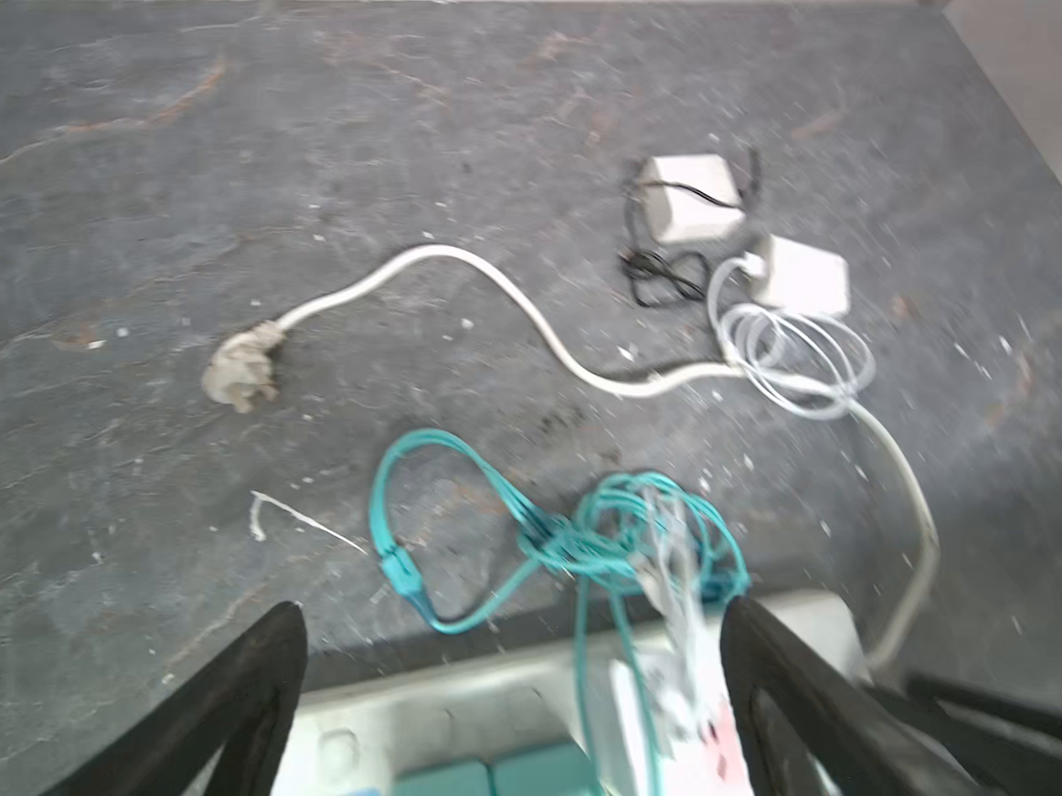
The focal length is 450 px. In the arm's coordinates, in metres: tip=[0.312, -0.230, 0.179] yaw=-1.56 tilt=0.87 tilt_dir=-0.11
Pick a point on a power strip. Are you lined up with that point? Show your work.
Power strip: pixel (908, 474)
Going straight down, the gripper lands at: (468, 599)
Gap right in the picture ≈ 0.305 m
Gap up in the picture ≈ 0.072 m
Picture right, in the arm's axes = (cos(yaw), sin(yaw)) = (cos(-1.56), sin(-1.56)) = (0.011, -1.000)
Picture up, in the arm's axes = (-sin(yaw), cos(yaw)) = (1.000, 0.011)
Move = gap right × picture right + gap up × picture up = 0.305 × (0.011, -1.000) + 0.072 × (1.000, 0.011) = (0.075, -0.304) m
New position = tip + move = (0.312, -0.230) + (0.075, -0.304) = (0.387, -0.534) m
Distance to move = √(0.075² + (-0.304)²) = 0.313 m
Lined up (within 0.02 m)? 0.313 ≥ 0.02, so no
